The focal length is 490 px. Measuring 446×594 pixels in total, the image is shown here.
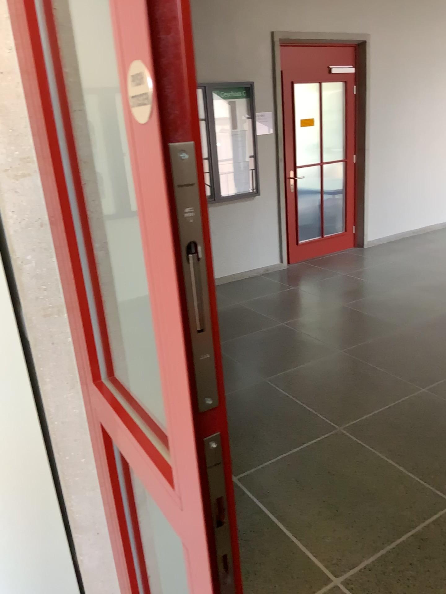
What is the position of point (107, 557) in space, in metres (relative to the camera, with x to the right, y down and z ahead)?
(-0.31, 0.72, 1.34)

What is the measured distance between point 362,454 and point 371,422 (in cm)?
29

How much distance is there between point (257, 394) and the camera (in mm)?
3068

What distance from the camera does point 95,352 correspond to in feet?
3.35

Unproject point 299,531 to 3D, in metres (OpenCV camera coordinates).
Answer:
(0.32, 0.98, 2.01)

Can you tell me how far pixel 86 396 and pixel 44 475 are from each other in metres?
0.46

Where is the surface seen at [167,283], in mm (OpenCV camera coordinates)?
(-62, -8, 561)

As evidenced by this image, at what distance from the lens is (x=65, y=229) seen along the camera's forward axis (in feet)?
3.16

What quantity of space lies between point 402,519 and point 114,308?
5.24 feet

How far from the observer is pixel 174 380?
2.00 ft

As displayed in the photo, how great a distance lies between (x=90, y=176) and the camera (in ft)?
3.60

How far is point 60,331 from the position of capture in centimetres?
112

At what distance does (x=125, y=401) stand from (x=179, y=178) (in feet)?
1.88

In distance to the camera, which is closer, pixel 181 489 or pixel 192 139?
pixel 192 139

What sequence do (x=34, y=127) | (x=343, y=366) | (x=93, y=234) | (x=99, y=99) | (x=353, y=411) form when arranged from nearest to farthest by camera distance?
(x=34, y=127), (x=93, y=234), (x=99, y=99), (x=353, y=411), (x=343, y=366)

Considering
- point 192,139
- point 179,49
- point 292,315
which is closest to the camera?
point 179,49

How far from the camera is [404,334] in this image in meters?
3.75

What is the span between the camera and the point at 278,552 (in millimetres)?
1923

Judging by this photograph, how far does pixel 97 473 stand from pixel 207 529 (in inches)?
23.5

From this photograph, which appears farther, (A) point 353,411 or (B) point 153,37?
(A) point 353,411

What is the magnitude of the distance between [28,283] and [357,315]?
3.46m

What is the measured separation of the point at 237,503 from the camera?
2.19 metres
